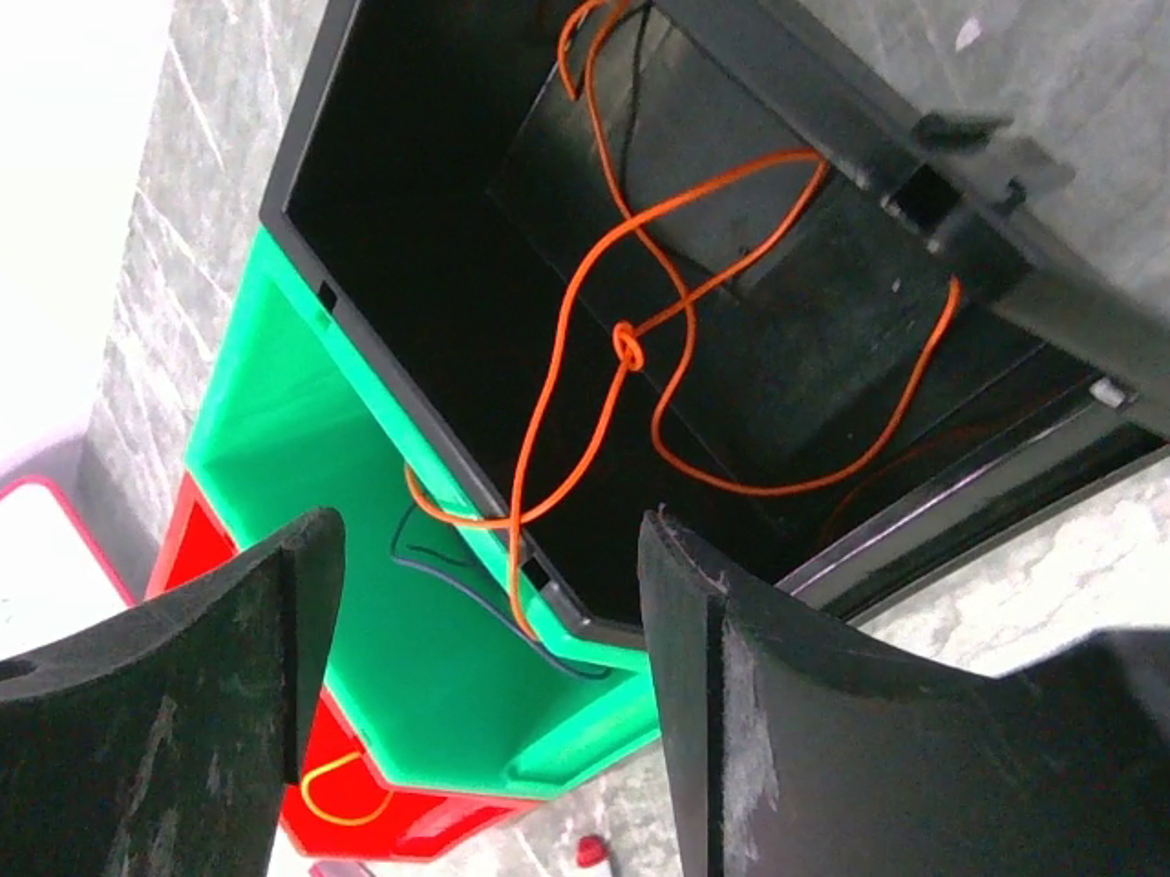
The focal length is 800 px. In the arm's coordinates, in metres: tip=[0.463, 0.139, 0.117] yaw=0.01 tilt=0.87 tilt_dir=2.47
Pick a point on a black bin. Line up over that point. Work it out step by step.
Black bin: at (439, 209)
Spot straight below the gripper: (754, 403)
Error right in the picture: about -0.095 m
Error up in the picture: about 0.048 m
Picture right, in the arm's axes = (cos(yaw), sin(yaw)) = (cos(0.01), sin(0.01)) = (1.000, 0.010)
Picture up, in the arm's axes = (-sin(yaw), cos(yaw)) = (-0.010, 1.000)
Move = error right * picture right + error up * picture up = -0.095 * (1.000, 0.010) + 0.048 * (-0.010, 1.000) = (-0.095, 0.047) m
Target = tip + move = (0.463, 0.139) + (-0.095, 0.047) = (0.368, 0.186) m
Length of the move = sqrt((-0.095)^2 + 0.047^2) = 0.106 m
Lined up before the move (within 0.02 m)? 0.106 >= 0.02, so no
